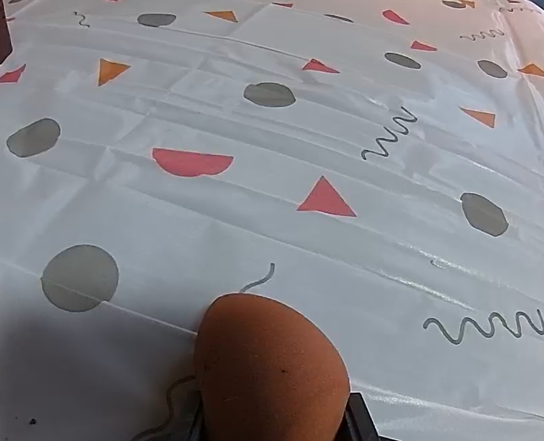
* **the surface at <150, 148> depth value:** 19.6 cm.
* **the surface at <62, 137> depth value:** 19.6 cm.
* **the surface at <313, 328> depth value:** 11.2 cm.
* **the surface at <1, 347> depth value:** 11.8 cm.
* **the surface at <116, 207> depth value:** 16.8 cm.
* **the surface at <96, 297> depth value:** 13.9 cm.
